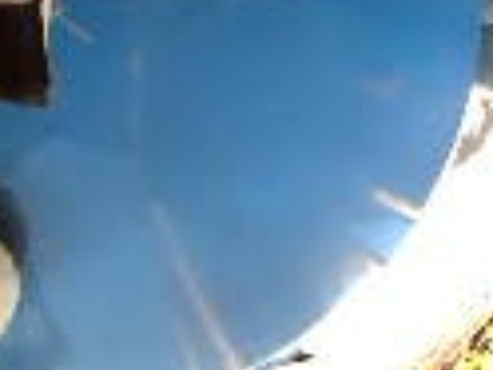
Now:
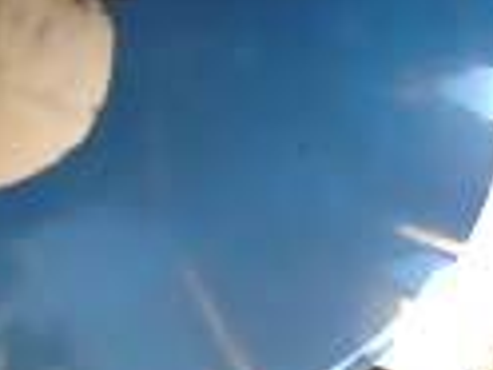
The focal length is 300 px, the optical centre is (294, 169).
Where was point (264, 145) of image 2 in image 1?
[186, 247]
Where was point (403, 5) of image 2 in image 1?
[328, 105]
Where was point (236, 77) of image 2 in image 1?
[162, 207]
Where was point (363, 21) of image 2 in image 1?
[280, 134]
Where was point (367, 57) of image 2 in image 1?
[281, 164]
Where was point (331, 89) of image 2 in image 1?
[243, 198]
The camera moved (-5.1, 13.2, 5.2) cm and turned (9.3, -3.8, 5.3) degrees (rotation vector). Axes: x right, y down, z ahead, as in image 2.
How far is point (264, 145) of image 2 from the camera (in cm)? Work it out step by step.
Match in image 1: (186, 247)
Lens distortion: too large to triangulate
Estimated depth ~ 19.0 cm
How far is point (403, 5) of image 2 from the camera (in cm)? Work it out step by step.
Match in image 1: (328, 105)
Lens distortion: too large to triangulate
Estimated depth ~ 24.4 cm
